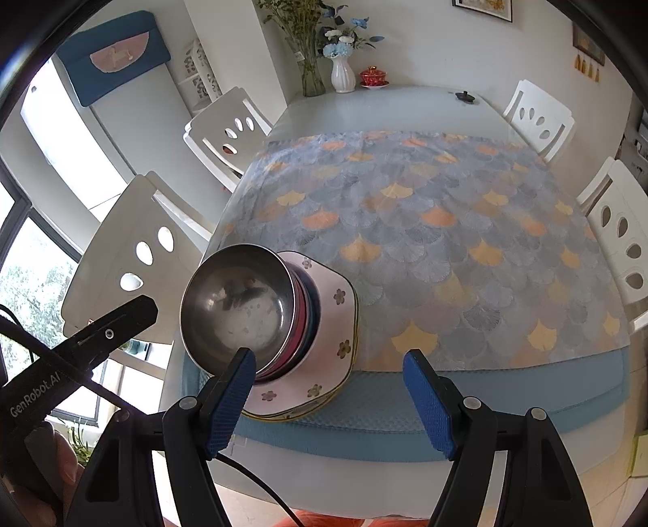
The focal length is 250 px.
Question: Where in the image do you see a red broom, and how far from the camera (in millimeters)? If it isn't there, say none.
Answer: none

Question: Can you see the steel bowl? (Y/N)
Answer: Y

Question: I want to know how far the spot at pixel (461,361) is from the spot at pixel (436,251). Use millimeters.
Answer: About 160 millimetres apart.

